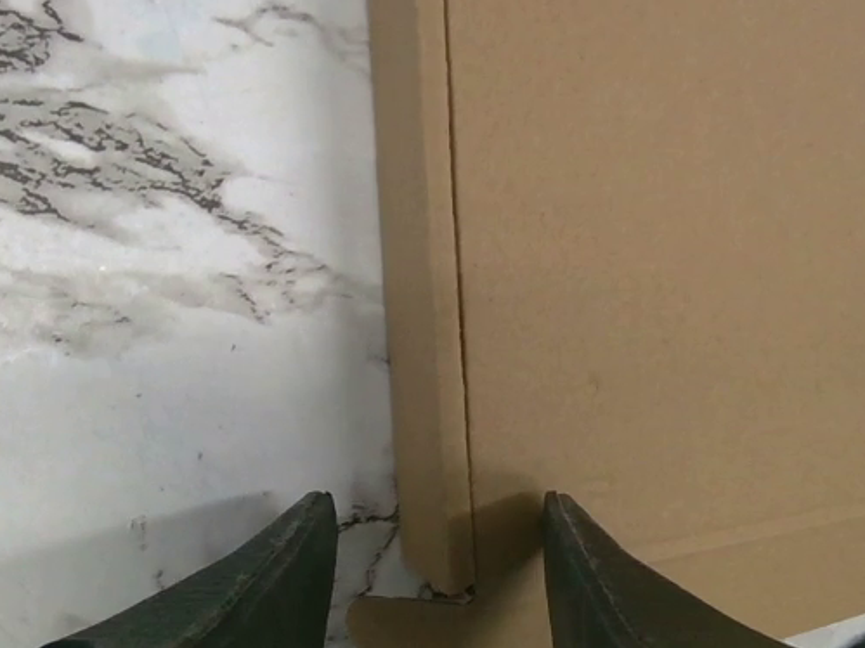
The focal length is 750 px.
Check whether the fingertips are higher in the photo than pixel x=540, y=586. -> Yes.
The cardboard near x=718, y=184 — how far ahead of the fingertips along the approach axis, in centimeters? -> 6.2 cm or so.
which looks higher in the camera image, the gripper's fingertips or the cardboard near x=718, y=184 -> In the camera image, the cardboard near x=718, y=184 appears higher than the gripper's fingertips.
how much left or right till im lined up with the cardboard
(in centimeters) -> It comes to 6.1 cm right.
